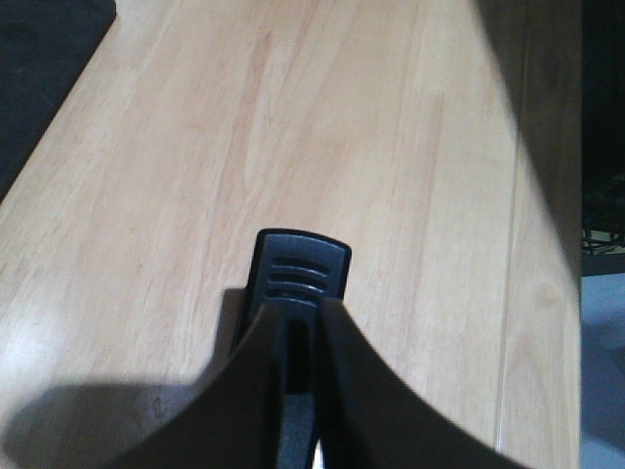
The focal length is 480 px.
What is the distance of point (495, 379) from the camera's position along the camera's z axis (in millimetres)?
223

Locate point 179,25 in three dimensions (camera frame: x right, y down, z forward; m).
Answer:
(-0.072, -0.115, 0.291)

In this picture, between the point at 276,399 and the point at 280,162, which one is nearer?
the point at 276,399

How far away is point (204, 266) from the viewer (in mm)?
235

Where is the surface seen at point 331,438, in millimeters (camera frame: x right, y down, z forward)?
(6, 38, 83)

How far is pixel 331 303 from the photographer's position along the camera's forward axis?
11.5 cm

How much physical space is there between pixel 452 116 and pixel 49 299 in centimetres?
23.2

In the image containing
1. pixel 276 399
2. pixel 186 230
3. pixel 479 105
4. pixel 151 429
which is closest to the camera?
pixel 276 399

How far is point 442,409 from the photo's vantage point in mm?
216

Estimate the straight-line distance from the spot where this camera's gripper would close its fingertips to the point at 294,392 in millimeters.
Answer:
27

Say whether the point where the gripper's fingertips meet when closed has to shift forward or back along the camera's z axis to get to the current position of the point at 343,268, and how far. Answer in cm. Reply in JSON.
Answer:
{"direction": "forward", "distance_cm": 2.5}

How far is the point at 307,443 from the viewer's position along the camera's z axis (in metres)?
0.14

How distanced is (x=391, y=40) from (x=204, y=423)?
28.4cm

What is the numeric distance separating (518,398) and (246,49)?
0.24 meters

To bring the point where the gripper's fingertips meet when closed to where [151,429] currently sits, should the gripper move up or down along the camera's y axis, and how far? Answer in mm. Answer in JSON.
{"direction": "down", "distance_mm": 60}

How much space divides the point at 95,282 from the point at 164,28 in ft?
0.51

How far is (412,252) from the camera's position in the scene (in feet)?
0.80

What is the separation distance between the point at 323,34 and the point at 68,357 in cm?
22.7

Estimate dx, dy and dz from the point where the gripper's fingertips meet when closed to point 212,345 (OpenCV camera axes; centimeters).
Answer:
(-4.0, 2.8, 9.9)

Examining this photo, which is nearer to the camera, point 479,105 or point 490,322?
point 490,322

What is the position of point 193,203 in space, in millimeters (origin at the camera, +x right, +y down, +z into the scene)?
(-54, -6, 248)

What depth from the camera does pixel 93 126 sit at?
265 millimetres

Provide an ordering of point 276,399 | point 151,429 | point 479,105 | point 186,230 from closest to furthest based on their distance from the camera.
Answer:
1. point 276,399
2. point 151,429
3. point 186,230
4. point 479,105

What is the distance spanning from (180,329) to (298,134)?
0.12m

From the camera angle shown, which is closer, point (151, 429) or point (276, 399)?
point (276, 399)

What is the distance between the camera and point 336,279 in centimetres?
14.5

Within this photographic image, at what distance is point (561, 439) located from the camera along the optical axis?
0.704 feet
